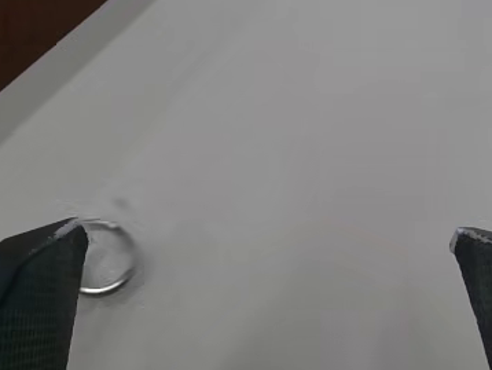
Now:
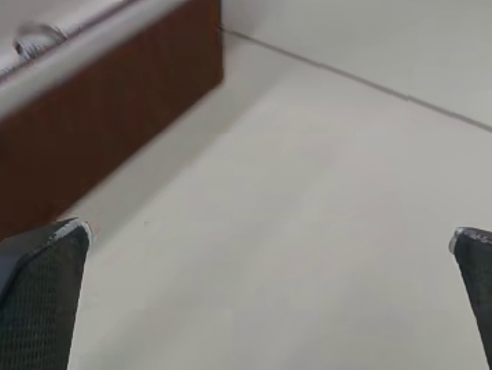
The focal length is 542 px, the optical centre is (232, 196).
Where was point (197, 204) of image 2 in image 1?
[140, 56]
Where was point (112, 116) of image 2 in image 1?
out of view
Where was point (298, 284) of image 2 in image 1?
[239, 95]
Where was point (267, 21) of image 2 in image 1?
out of view
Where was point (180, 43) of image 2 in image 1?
out of view
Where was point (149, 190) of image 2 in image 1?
[94, 53]
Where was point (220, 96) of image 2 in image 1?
out of view
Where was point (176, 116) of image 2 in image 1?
out of view
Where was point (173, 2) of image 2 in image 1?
out of view
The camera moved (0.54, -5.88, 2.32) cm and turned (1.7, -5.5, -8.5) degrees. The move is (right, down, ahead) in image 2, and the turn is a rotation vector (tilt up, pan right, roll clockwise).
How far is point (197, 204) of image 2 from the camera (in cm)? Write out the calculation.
Same point in image 1: (140, 56)
Lens distortion: small
Without the rotation = (140, 56) rotated by (-1.7, 5.5, 8.5) degrees = (213, 66)
Parallax in y = 66 - 204 = -138 px
Pixels from centre = 66 - 196 = -130 px
Depth = (focal length * move down - pixels from centre * move ahead) / parallax = (542 * (-5.88) - (-130) * 2.32) / (-138) = (-3186.96 - (-301.6)) / (-138) = -2885.36 / (-138) = 20.9 cm
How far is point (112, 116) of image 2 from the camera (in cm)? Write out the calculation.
Same point in image 1: out of view, so can't triangulate
Estimated depth: about 20.7 cm
